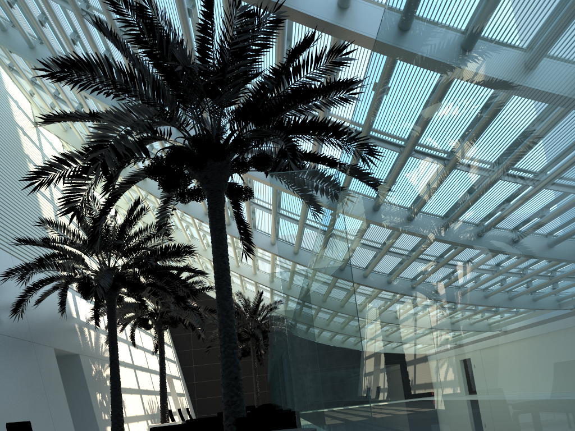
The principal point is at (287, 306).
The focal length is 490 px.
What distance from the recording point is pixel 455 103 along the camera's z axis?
1542 millimetres

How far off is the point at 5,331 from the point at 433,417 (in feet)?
39.3

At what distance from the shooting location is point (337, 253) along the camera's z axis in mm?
3480

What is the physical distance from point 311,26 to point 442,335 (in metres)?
6.94

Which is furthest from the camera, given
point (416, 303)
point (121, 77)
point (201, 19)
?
point (201, 19)

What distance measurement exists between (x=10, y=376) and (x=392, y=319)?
11.1 meters

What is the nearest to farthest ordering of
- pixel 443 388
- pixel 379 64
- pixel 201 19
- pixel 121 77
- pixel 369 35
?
pixel 443 388
pixel 379 64
pixel 121 77
pixel 201 19
pixel 369 35

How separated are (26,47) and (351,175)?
14.4 m

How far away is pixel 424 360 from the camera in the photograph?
2.09 m

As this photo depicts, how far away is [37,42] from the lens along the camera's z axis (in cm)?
1369

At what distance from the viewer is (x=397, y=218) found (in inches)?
89.4

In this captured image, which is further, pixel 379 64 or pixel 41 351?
pixel 41 351

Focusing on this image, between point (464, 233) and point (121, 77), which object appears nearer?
point (464, 233)

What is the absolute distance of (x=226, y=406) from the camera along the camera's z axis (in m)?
6.48

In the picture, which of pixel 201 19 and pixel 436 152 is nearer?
pixel 436 152

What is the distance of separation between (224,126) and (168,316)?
38.0 feet

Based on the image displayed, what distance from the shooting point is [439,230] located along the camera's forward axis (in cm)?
178

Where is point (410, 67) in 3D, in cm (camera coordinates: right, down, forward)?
(48, -93, 191)

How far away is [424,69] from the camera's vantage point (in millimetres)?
1765

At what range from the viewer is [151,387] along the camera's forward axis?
2480 cm

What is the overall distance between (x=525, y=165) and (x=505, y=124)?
147 mm

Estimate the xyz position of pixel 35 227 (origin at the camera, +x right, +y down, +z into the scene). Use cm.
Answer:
(-816, -256, 1587)

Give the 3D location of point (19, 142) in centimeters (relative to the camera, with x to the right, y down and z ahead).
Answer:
(-929, -568, 1696)
